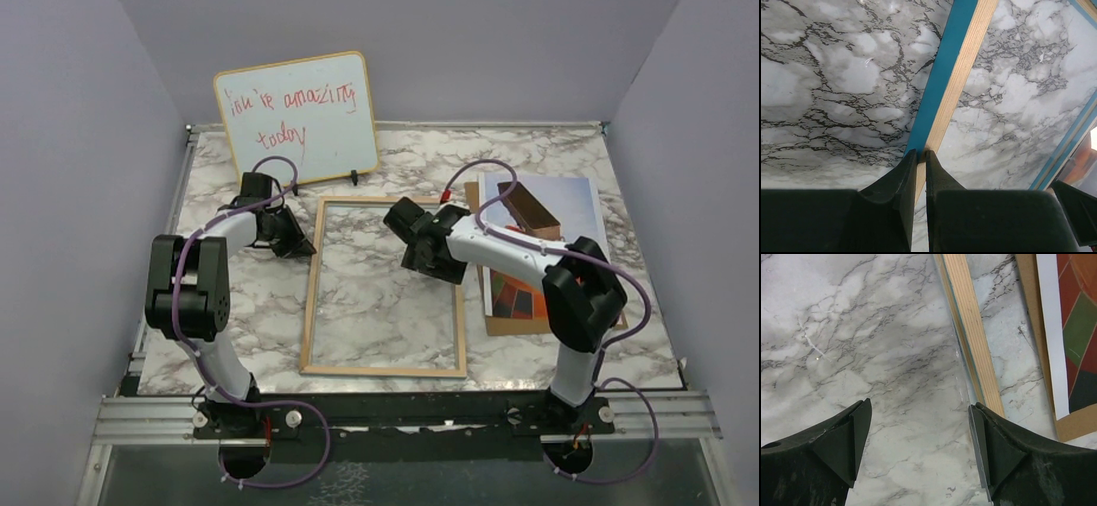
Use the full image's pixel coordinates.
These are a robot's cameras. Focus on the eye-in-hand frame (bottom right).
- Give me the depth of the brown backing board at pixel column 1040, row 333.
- About 0.177 m
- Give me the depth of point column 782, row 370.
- About 0.185 m
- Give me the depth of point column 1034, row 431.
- About 0.222 m
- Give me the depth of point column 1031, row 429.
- About 0.220 m
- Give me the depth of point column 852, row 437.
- About 0.114 m
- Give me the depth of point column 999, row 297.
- About 0.169 m
